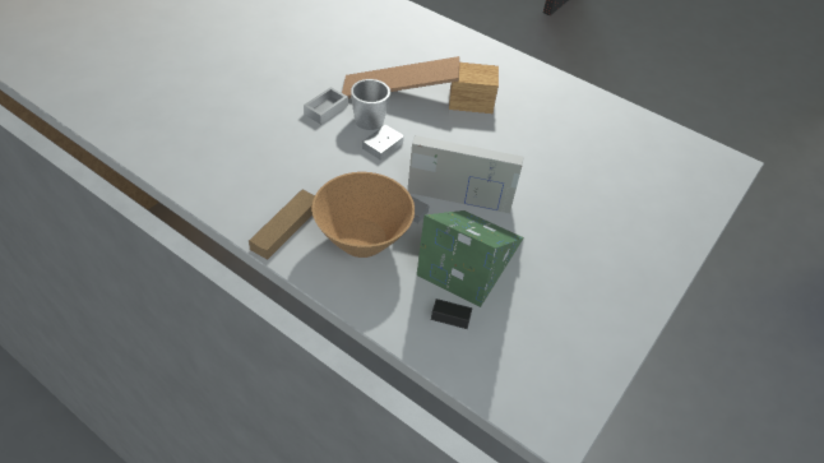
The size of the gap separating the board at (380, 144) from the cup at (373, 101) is 12 mm.
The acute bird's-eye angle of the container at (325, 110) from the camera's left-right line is 52°.
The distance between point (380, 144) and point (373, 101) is 115 mm.
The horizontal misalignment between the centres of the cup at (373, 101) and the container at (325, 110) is 87 mm.
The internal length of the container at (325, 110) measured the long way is 65 mm.
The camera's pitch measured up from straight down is 41°.
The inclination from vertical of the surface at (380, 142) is 89°.
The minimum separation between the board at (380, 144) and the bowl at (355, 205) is 126 mm.
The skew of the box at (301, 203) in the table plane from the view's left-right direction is 59°.
